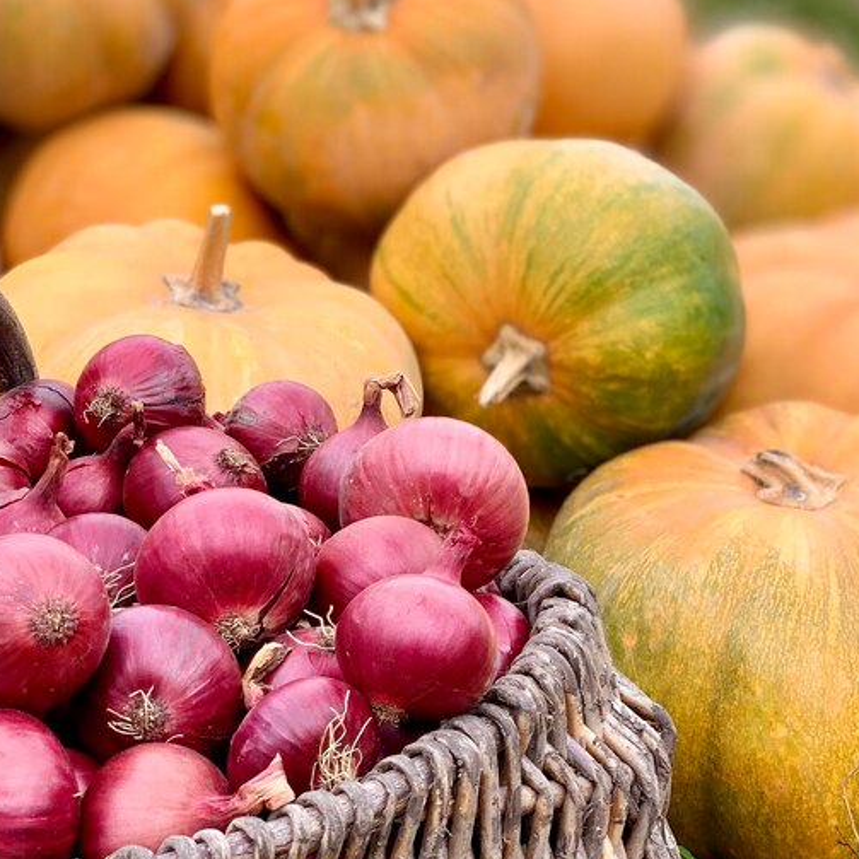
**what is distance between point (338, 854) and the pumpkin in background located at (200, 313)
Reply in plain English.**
A string stretched from point (338, 854) to the pumpkin in background located at (200, 313) would measure 20.7 inches.

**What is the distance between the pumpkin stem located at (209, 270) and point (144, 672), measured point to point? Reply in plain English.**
The distance of the pumpkin stem located at (209, 270) from point (144, 672) is about 18.5 inches.

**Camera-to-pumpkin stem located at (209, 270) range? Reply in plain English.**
The camera sees the pumpkin stem located at (209, 270) at a depth of 52.8 inches.

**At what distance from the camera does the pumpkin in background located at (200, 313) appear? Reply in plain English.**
The estimated depth of the pumpkin in background located at (200, 313) from the camera is 52.7 inches.

